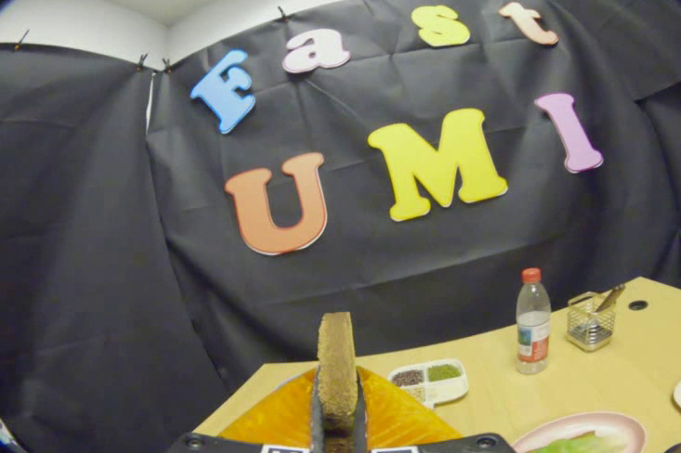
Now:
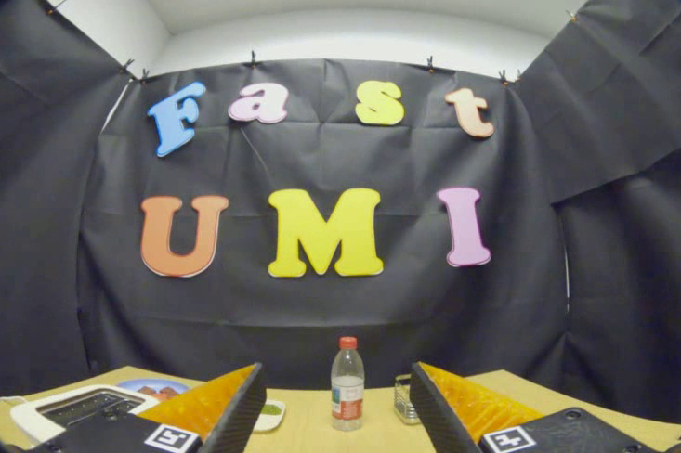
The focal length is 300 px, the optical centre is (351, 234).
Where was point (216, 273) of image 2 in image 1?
[335, 234]
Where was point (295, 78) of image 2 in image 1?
[340, 20]
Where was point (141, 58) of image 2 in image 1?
[153, 51]
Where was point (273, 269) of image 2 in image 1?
[396, 213]
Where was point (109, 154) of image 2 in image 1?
[166, 150]
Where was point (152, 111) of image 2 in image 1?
[196, 93]
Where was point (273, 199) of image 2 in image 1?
[373, 139]
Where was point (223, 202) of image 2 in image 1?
[317, 158]
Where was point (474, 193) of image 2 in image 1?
[568, 97]
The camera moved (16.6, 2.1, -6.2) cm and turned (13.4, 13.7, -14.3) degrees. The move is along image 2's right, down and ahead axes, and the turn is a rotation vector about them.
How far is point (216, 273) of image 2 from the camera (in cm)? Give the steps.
Same point in image 1: (335, 234)
Lens distortion: too large to triangulate
Estimated depth ≈ 85.2 cm
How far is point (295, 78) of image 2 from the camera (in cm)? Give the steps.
Same point in image 1: (340, 20)
Lens distortion: too large to triangulate
Estimated depth ≈ 105.6 cm
